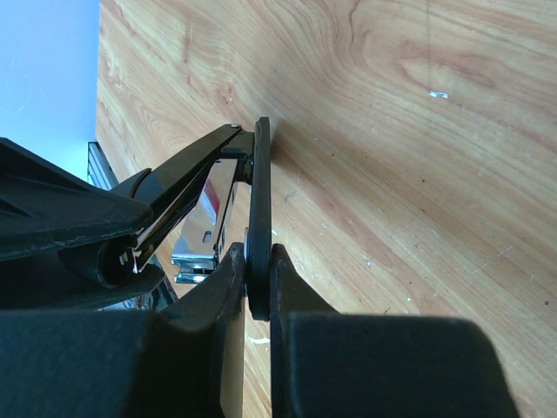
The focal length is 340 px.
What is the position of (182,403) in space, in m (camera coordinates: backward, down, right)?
(-0.051, 0.030, -0.014)

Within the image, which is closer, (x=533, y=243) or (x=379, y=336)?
(x=379, y=336)

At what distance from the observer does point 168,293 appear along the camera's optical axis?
0.464m

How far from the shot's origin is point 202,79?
320 mm

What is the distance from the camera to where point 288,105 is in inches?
9.26

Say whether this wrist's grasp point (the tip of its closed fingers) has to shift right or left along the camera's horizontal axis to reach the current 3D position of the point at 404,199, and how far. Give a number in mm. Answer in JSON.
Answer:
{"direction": "right", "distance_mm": 74}

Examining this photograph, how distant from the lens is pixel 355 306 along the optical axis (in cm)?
21.2

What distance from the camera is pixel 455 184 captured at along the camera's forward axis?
0.156m

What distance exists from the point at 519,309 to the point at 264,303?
0.111m

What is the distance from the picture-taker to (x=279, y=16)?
0.231 metres

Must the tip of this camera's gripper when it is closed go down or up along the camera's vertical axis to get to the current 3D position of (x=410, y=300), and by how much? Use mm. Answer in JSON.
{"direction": "down", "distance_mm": 31}

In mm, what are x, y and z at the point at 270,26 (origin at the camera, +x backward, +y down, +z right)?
(-239, -128, -4)

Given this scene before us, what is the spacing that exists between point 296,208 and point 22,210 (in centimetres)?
16.2

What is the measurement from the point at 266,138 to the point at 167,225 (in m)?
0.077

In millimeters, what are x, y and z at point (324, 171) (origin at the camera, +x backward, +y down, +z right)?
(-218, -23, 31)

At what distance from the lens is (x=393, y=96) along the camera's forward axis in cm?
17.4

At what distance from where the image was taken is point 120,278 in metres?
0.138

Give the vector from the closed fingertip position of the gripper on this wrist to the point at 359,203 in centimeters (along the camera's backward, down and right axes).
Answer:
(-5.1, -2.2, 5.6)

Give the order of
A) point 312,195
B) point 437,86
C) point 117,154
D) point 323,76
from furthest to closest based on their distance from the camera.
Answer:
point 117,154 > point 312,195 > point 323,76 > point 437,86

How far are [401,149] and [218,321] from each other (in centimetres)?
14.2

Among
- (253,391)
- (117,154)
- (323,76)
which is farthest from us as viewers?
(117,154)

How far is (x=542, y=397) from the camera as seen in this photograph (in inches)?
5.54

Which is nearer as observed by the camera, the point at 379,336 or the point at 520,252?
the point at 379,336

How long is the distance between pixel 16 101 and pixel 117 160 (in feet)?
0.710

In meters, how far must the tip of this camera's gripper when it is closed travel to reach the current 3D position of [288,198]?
0.103

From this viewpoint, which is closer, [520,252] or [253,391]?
[520,252]

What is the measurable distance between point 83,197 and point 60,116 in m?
0.631
